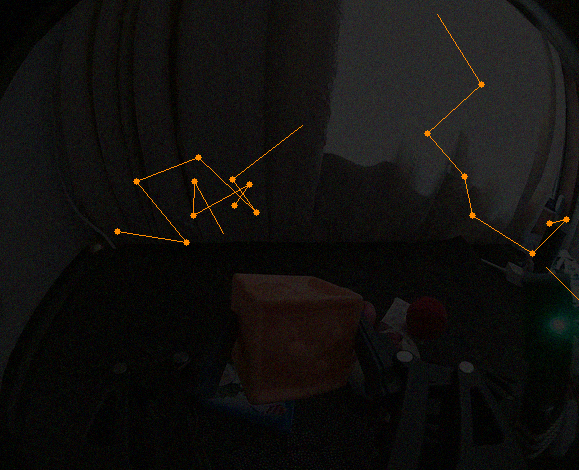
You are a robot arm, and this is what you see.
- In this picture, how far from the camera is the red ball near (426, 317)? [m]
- About 0.162 metres
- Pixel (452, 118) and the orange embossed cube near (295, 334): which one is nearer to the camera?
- The orange embossed cube near (295, 334)
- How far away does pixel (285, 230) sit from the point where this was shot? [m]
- About 0.376 metres
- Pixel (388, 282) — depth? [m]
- About 0.310 metres
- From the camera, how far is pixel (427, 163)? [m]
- About 0.287 metres
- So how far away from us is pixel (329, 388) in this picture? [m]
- About 0.095 metres
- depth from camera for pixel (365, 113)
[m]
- About 0.265 metres
